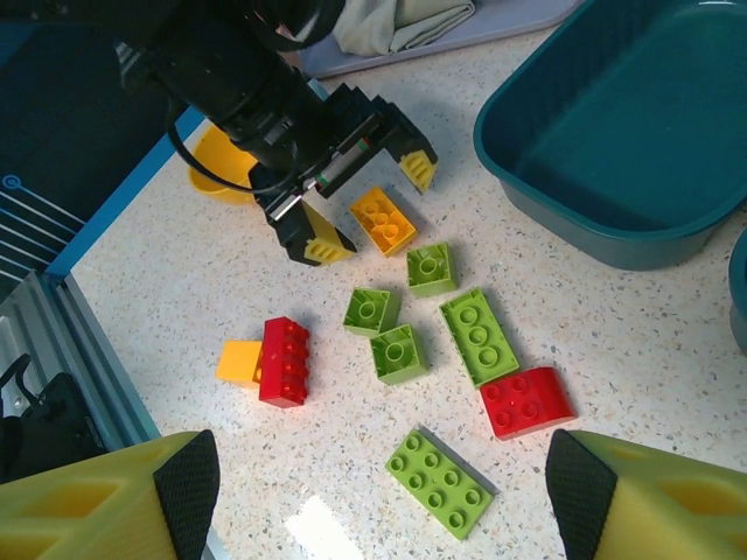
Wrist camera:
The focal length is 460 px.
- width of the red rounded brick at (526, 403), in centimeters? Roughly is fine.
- Close to 3 centimetres.
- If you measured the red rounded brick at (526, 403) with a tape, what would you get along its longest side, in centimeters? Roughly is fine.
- 5 centimetres or so.
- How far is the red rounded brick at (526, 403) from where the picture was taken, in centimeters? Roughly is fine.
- Close to 27 centimetres.
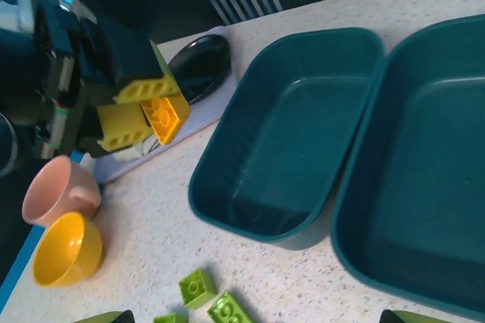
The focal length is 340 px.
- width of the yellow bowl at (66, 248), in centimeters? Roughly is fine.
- Close to 11 centimetres.
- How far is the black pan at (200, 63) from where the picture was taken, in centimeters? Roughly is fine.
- Close to 57 centimetres.
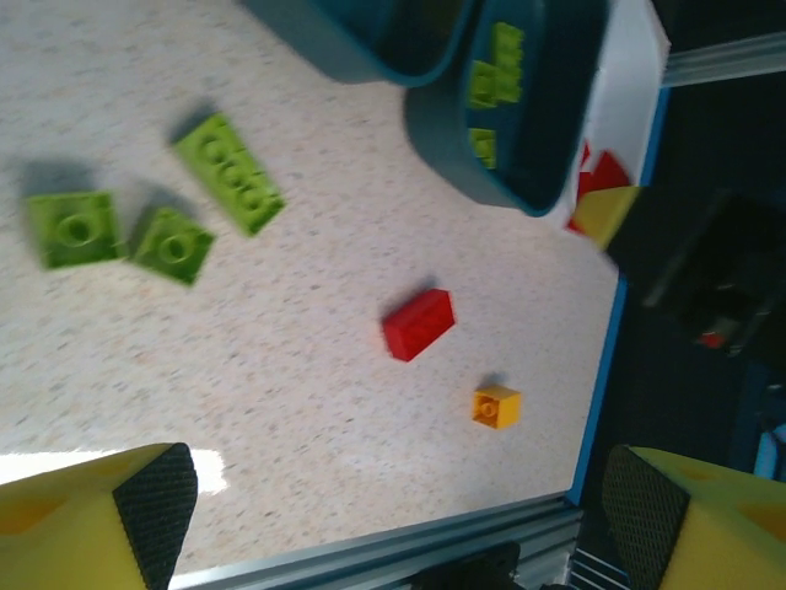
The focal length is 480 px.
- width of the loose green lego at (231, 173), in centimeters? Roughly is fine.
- Close to 3 centimetres.
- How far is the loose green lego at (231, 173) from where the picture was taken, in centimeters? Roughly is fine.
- Close to 26 centimetres.
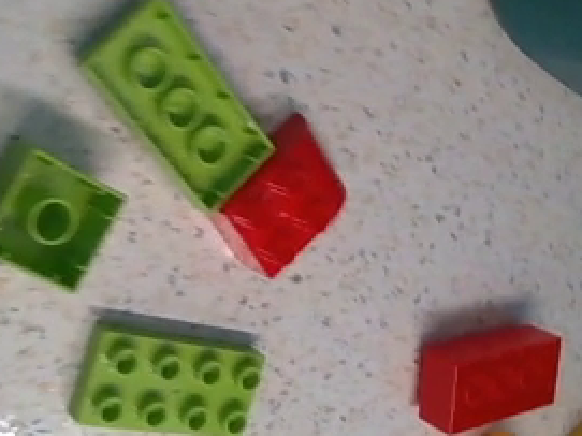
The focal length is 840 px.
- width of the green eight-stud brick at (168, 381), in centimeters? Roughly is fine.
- Close to 3 centimetres.
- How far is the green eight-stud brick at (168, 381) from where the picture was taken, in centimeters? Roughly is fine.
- Close to 27 centimetres.
